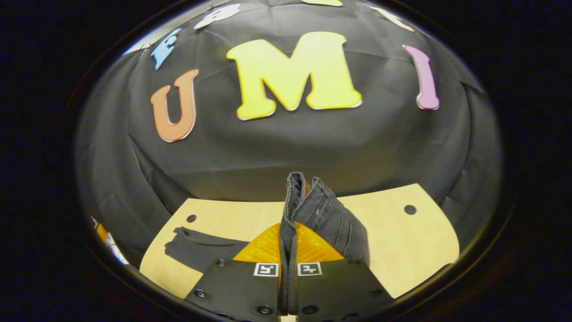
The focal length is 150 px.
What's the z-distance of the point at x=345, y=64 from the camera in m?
0.283 metres

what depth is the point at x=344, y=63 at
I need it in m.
0.283 metres

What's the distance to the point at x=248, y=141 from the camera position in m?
0.423 metres

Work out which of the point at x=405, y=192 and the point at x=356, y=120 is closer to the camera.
the point at x=356, y=120

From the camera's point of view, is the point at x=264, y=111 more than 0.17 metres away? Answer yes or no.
yes

